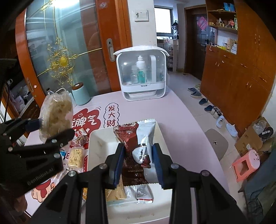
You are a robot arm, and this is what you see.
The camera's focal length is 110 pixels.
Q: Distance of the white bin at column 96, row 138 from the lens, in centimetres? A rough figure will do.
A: 37
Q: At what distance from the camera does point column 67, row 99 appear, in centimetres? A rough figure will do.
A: 13
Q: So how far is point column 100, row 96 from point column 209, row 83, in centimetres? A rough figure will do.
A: 190
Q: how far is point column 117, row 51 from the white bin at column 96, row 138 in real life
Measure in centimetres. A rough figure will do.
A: 43
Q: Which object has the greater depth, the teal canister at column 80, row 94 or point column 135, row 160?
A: teal canister at column 80, row 94
